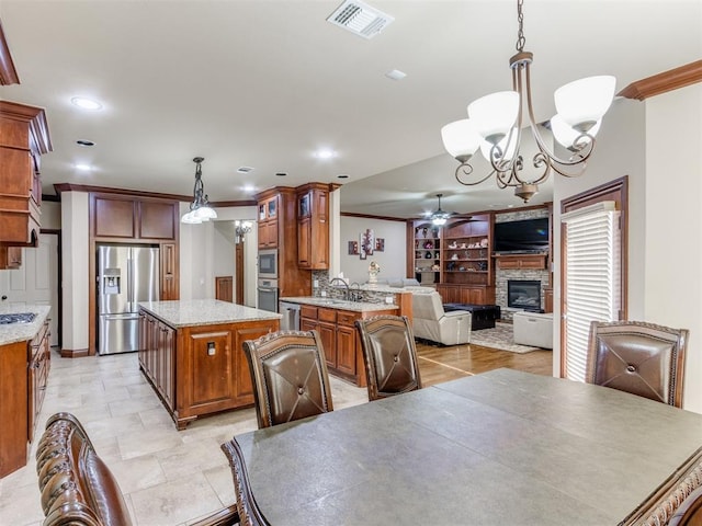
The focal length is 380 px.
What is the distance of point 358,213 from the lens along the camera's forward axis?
9.94 metres

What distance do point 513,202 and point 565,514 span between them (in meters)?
8.20

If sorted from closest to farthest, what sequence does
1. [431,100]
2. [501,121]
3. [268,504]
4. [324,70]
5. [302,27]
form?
[268,504] < [501,121] < [302,27] < [324,70] < [431,100]

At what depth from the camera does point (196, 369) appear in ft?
10.8

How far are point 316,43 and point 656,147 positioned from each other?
90.2 inches

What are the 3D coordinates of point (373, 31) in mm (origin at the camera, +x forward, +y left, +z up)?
(2000, -117, 1211)

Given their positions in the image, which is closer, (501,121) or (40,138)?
(501,121)

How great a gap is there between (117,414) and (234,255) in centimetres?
504

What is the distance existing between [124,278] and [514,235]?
8205mm

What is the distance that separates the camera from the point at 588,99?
151 cm

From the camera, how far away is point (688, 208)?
244 cm

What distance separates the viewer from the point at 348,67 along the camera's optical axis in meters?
2.38

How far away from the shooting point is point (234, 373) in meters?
3.46

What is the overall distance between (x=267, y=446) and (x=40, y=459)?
30.6 inches

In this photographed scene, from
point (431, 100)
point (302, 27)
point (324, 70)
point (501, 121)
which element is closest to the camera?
point (501, 121)

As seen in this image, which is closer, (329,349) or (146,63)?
(146,63)

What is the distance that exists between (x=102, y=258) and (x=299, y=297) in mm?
3095

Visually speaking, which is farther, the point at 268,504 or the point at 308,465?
the point at 308,465

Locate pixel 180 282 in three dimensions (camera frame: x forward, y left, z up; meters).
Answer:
(6.56, 2.92, -0.33)

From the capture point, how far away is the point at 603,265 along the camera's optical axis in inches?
118

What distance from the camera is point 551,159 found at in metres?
1.74

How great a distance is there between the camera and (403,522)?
0.94 meters

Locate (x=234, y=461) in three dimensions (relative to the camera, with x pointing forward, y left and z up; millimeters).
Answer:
(1253, 382, -651)
